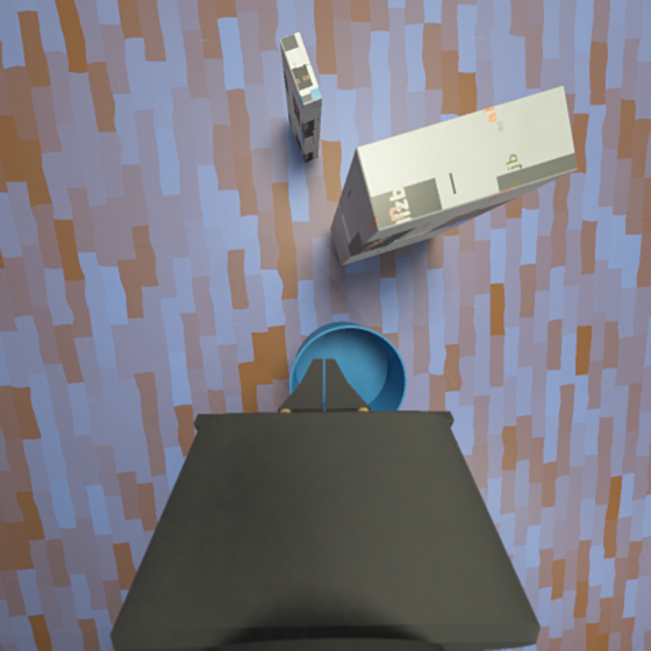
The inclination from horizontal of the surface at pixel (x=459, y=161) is 0 deg.
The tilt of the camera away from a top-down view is 8 deg.
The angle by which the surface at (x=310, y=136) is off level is 90 deg.
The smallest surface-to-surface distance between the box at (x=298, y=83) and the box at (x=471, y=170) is 3 inches.
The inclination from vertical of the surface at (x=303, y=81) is 89 deg.
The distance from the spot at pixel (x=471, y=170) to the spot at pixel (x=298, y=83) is 7 inches.
